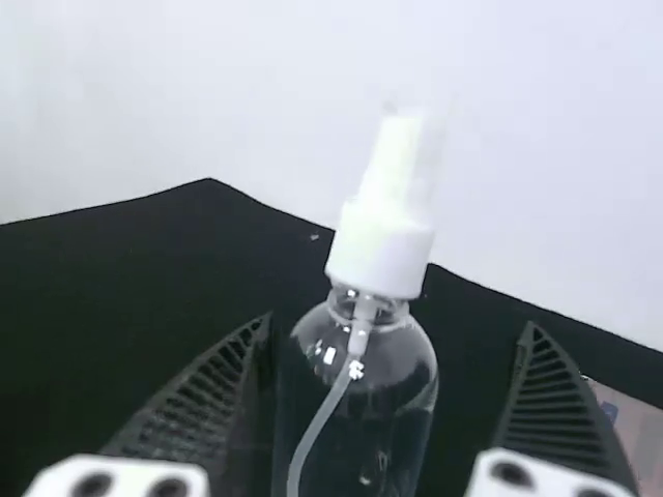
the surface at (497, 194)-the upright topped bottle at (357, 383) closer to camera: upright topped bottle at (357, 383)
the surface at (77, 313) distance from viewpoint (metres): 0.257
distance the upright topped bottle at (357, 383) to the surface at (77, 313) (metres): 0.209
the surface at (162, 117)/the surface at (137, 473) farther from lens: surface at (162, 117)
the surface at (618, 50) range from camera (metres): 0.282
estimated depth of the surface at (319, 17) (metres): 0.399
distance from camera to the surface at (376, 450) (metres): 0.108
